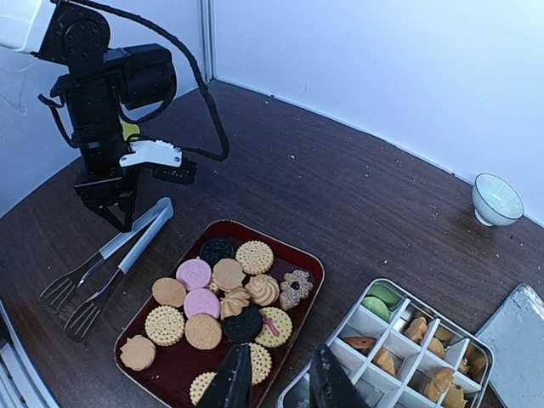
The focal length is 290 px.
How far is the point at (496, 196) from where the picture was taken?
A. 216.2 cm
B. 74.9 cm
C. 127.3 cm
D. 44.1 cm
D. 44.1 cm

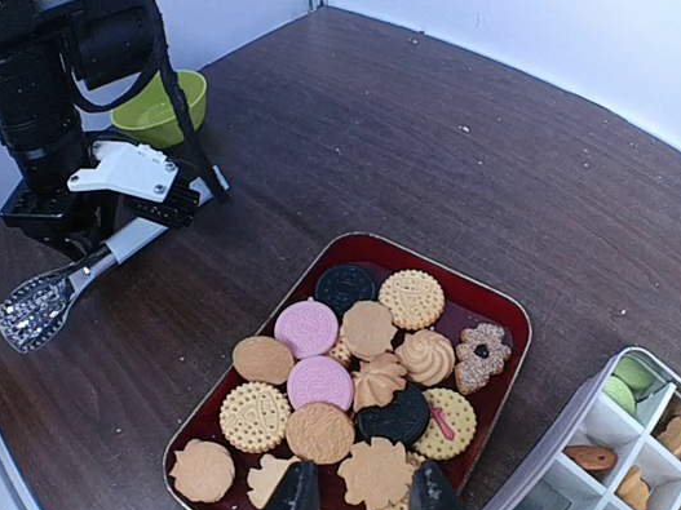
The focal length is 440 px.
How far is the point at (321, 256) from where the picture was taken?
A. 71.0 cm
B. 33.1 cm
B. 33.1 cm

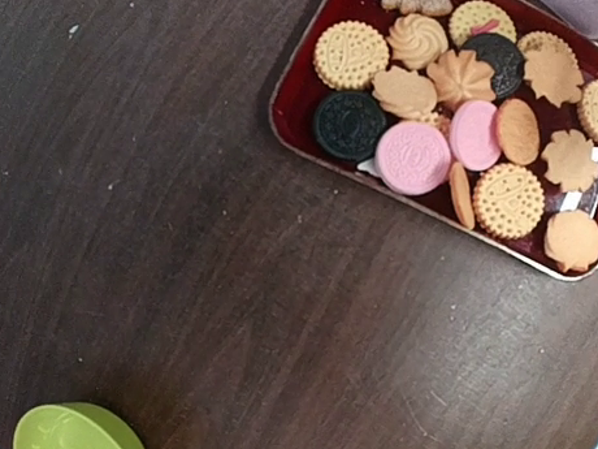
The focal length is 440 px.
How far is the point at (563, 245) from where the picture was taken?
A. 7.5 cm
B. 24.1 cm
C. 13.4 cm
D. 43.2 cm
B. 24.1 cm

